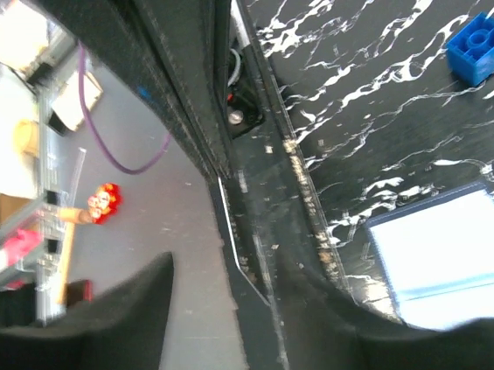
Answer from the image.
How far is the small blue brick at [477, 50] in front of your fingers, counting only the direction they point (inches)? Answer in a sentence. The remaining forward travel before the fingers are even with the small blue brick at [477, 50] is 7.8 inches.
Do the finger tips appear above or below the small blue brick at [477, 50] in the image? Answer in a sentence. In the image, the finger tips are below the small blue brick at [477, 50].
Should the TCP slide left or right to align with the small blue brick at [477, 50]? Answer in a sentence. In the photo, the small blue brick at [477, 50] is found to the right of the gripper.
